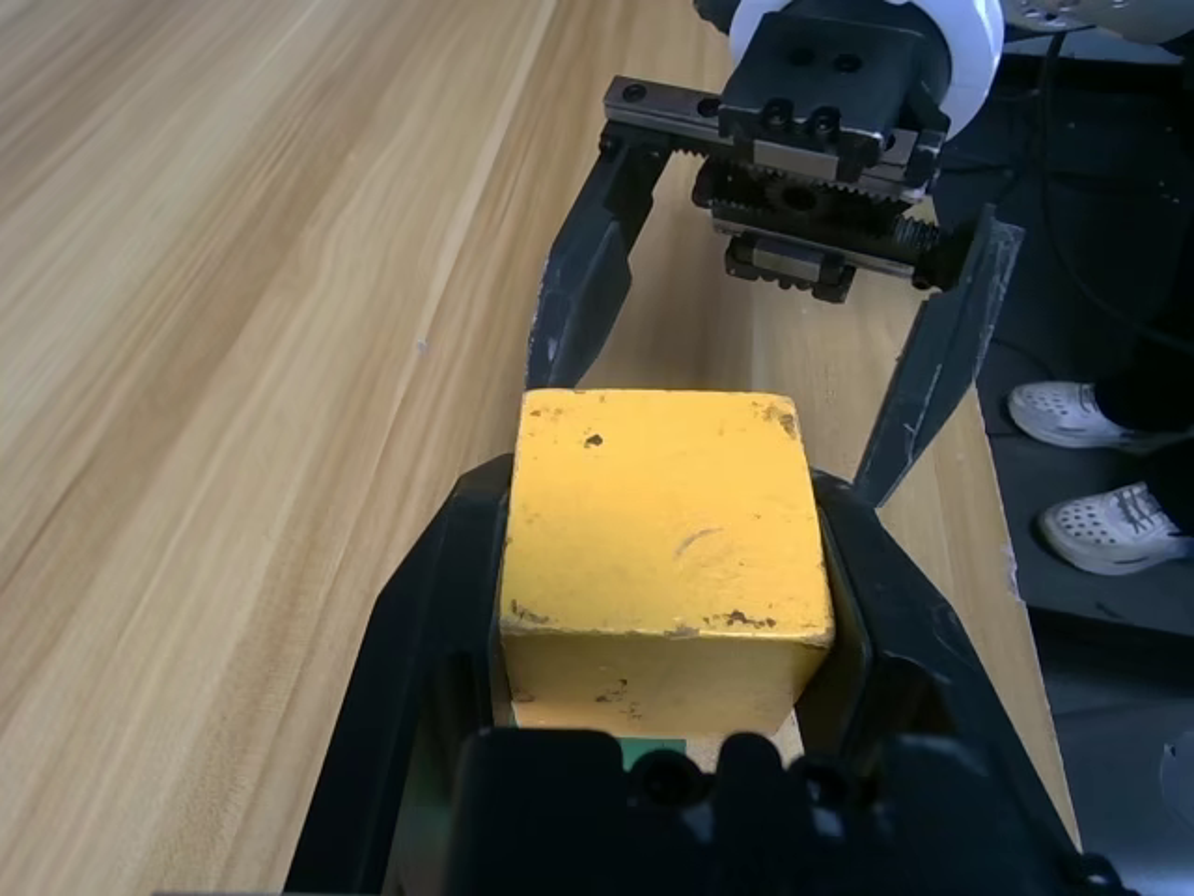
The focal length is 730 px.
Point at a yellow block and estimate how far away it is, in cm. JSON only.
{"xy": [665, 588], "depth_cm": 8.9}
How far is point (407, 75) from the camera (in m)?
0.456
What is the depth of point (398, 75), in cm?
45.7
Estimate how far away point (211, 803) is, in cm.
20.9
